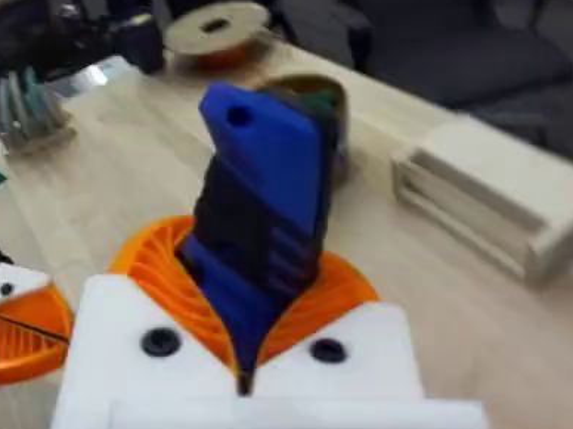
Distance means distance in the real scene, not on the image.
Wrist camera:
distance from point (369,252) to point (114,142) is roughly 47.7 cm
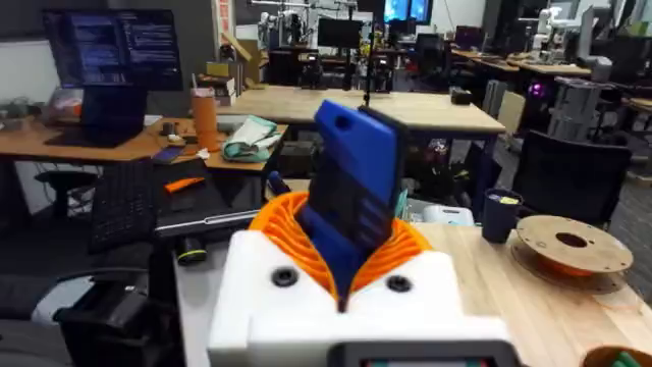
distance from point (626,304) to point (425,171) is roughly 208.0 cm
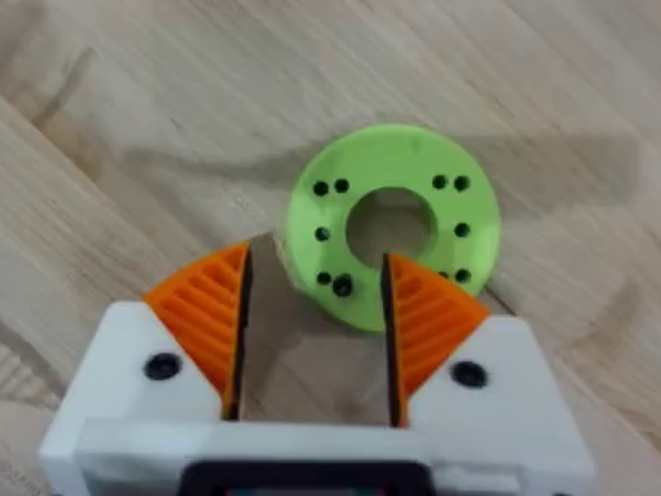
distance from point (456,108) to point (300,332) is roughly 12.3 cm
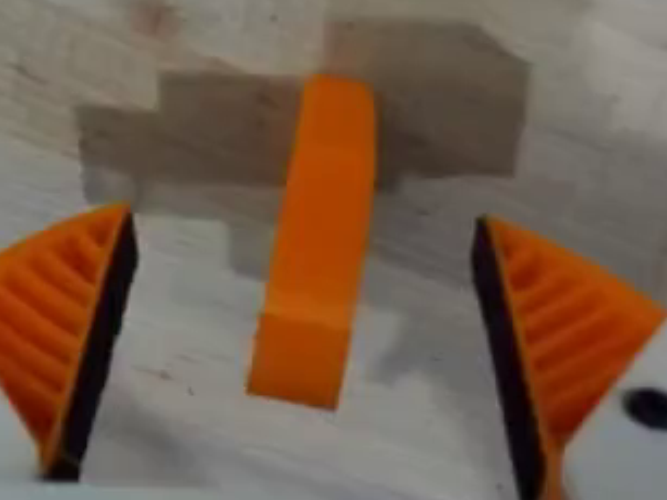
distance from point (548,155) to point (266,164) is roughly 8.2 cm
